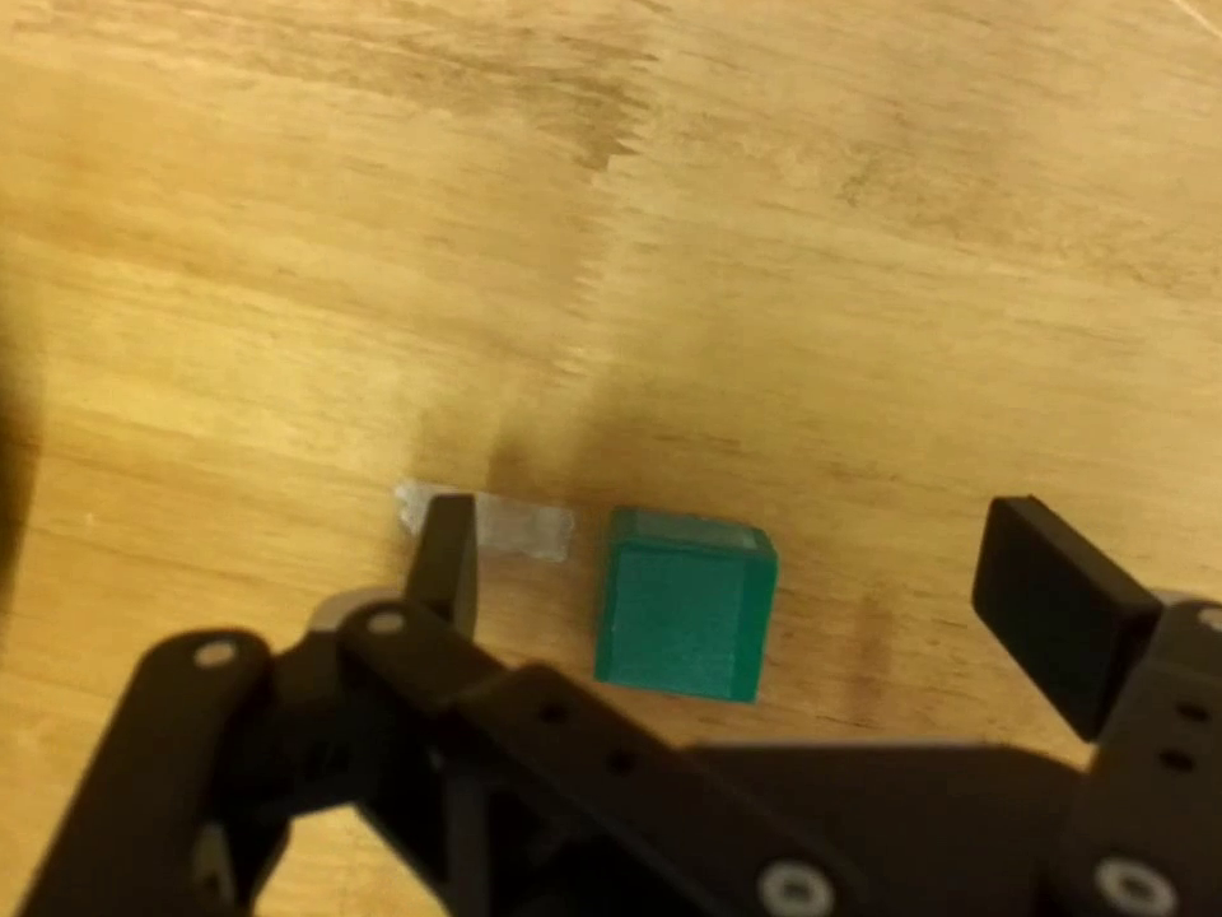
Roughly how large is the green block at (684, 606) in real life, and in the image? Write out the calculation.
Actual size ~ 3.7 cm
Edges: (671, 694), (699, 517)
Apparent size = sqrt((699 - 671)**2 + (694 - 517)**2) = 179 px
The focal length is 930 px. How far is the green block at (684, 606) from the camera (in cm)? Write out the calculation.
Distance = focal length * actual size / apparent size = 930 * 3.7 / 179 = 19.2 cm
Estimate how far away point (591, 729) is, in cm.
8.9
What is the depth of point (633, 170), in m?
0.195
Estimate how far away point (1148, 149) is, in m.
0.187
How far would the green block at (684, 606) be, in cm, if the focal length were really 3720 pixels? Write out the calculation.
Distance = focal length * actual size / apparent size = 3720 * 3.7 / 179 = 76.9 cm
